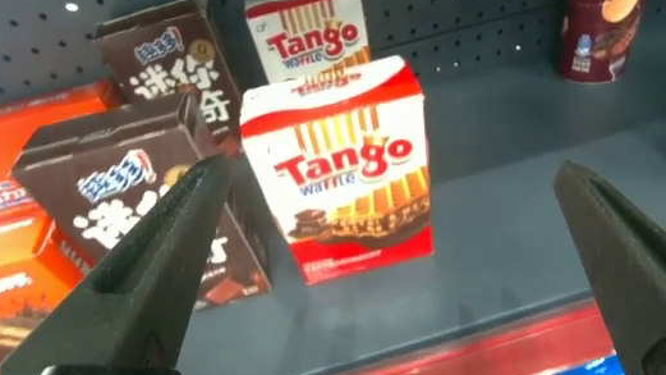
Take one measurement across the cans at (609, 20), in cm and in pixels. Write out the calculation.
Real span ≈ 6.7 cm
Edges: (566, 15), (638, 24)
Apparent span = √((638 − 566)² + (24 − 15)²) = 73 px
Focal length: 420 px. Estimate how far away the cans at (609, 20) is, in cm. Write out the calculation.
Distance from the camera = focal length × real span ÷ apparent span = 420 × 6.7 ÷ 73 = 38.5 cm
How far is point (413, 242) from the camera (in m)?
0.30
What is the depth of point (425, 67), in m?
0.46
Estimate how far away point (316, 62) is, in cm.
37.2
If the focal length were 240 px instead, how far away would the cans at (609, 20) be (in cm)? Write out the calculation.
Distance from the camera = focal length × real span ÷ apparent span = 240 × 6.7 ÷ 73 = 22.0 cm
